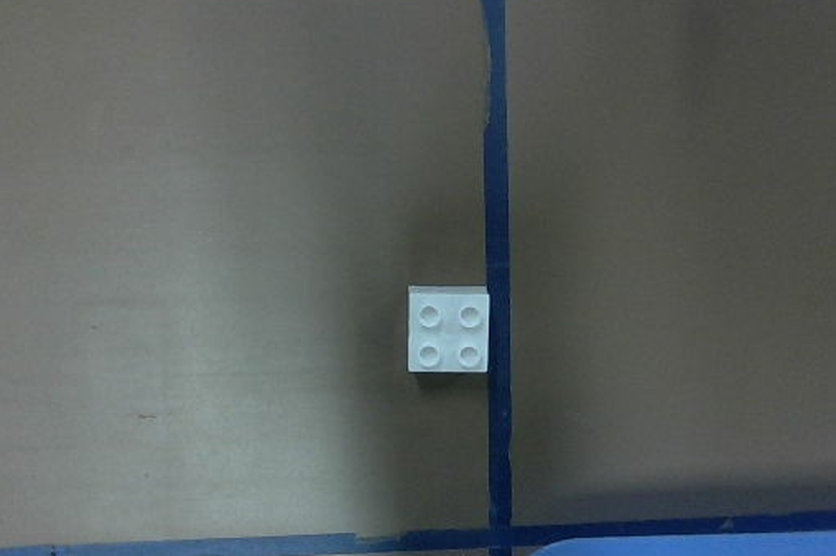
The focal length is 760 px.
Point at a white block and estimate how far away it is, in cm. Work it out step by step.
Pixel: (446, 316)
Opposite edges: (448, 287), (448, 370)
Span in the image = 370 - 287 = 83 px
Physical span ~ 3.3 cm
Distance = focal length * physical span / span in the image = 760 * 3.3 / 83 = 30.2 cm
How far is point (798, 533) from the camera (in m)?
0.309
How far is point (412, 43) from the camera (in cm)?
29.9
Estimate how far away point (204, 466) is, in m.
0.328
